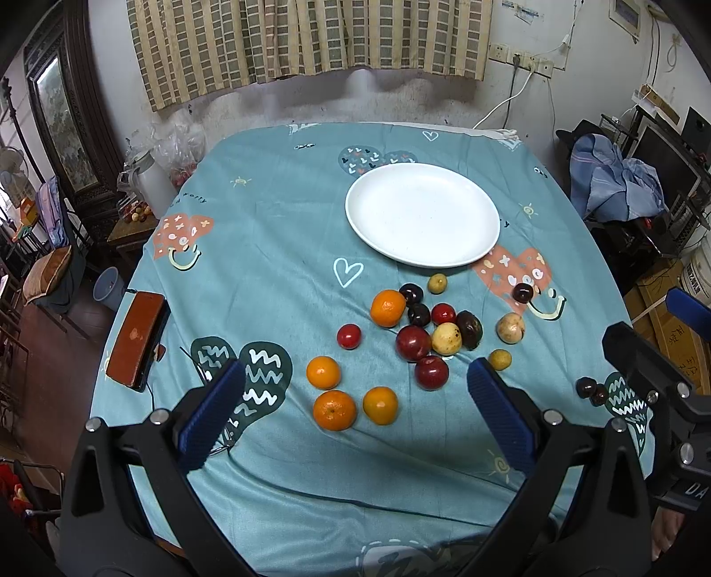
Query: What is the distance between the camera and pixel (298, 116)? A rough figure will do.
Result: The camera is 41 inches from pixel (298, 116).
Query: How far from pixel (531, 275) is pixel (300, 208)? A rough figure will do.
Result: 16 inches
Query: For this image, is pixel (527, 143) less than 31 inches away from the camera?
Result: no
